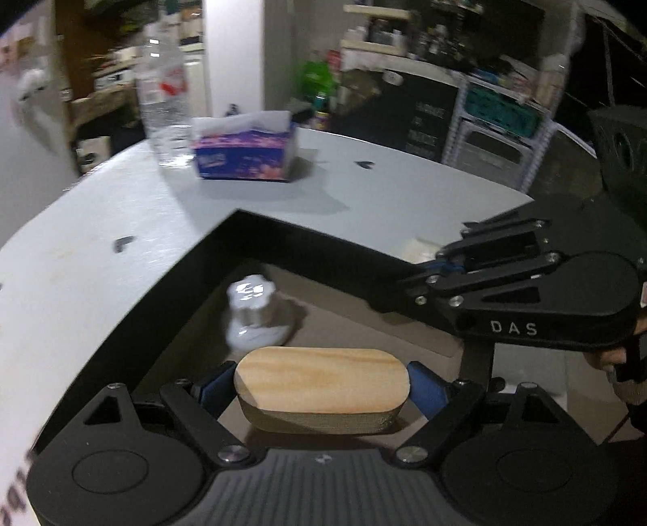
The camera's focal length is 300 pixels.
Which one is closer to the lens, the point at [514, 312] or the point at [133, 268], in this image? Tell me briefly. Answer: Going with the point at [514, 312].
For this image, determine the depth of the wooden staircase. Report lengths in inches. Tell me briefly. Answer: I don't see a wooden staircase.
Which sits in front relative to the camera, the wooden block or the point at [138, 176]? Tell me briefly. Answer: The wooden block is nearer the lens.
Range to the black box at [311, 243] (inches)? Tell me briefly. Answer: 7.1 in, roughly.
